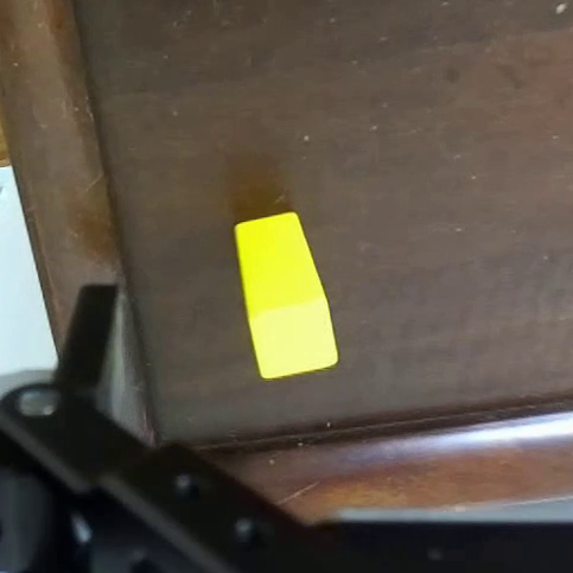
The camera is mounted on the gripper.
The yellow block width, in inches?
1.1 inches

